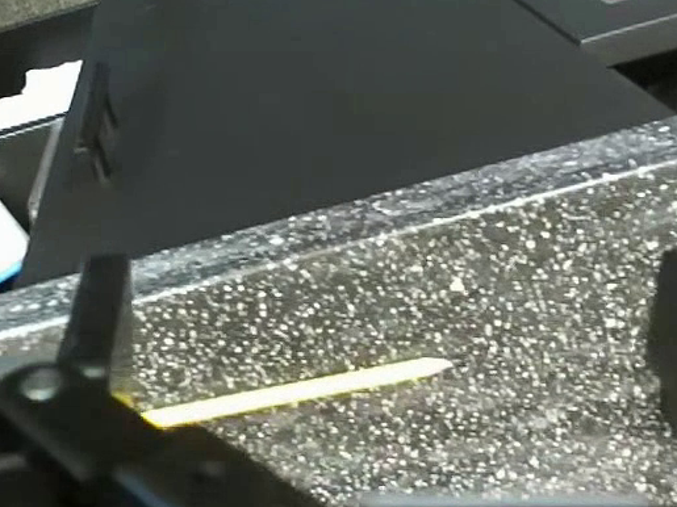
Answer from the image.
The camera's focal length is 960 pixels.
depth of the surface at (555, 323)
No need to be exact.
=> Approximately 16 inches.
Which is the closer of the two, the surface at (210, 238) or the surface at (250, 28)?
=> The surface at (210, 238).
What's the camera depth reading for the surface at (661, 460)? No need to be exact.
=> Approximately 18 inches.
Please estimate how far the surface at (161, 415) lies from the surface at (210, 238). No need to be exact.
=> Approximately 3 inches.
